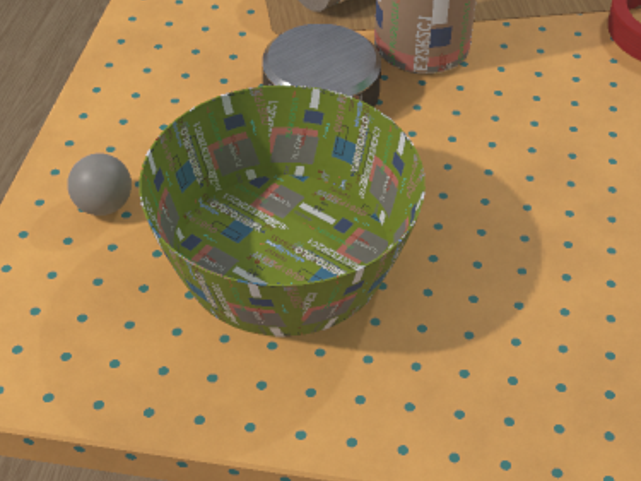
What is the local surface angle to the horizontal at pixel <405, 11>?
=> About 90 deg
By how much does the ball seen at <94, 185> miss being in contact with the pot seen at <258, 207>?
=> About 33 mm
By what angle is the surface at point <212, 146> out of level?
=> About 74 deg
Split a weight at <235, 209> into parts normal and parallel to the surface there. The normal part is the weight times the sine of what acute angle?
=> About 90 deg
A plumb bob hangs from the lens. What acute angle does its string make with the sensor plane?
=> About 48 deg
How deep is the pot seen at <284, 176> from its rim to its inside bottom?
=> About 63 mm
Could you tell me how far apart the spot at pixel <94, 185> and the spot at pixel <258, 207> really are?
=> About 104 mm
